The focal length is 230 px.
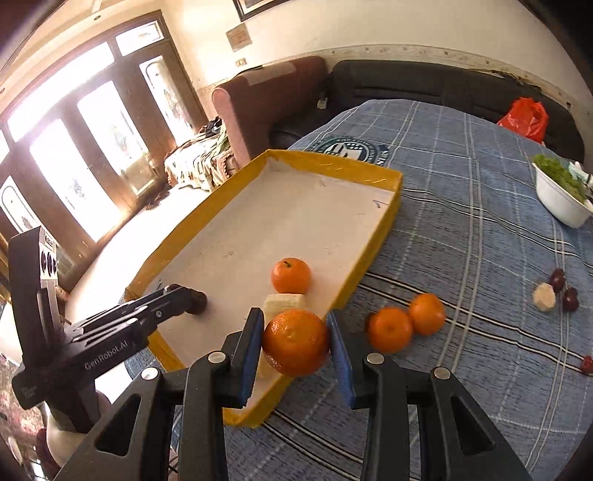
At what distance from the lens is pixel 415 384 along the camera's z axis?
6.2 centimetres

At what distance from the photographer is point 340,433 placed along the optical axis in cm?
13.2

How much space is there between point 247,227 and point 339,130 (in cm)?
32.6

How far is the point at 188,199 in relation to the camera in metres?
2.08

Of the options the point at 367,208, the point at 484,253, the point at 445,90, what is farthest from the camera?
the point at 445,90

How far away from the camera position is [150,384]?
0.06m

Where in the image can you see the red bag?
(524, 116)

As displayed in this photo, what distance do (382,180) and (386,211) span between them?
86mm

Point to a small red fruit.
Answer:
[587,364]

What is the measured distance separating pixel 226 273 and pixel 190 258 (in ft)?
0.23

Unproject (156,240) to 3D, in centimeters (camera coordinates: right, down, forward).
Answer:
(-124.7, -13.6, 180.0)

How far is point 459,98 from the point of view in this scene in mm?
802

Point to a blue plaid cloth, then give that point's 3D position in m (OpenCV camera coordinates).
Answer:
(463, 192), at (0.244, -0.090, 0.252)

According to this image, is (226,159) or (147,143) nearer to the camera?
(226,159)

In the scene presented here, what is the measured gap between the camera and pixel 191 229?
298mm

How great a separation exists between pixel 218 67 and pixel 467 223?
299.0 centimetres

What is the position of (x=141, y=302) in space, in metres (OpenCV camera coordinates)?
(-0.140, 0.043, 0.173)

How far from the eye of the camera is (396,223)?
0.820ft

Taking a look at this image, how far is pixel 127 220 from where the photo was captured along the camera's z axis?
2354 millimetres
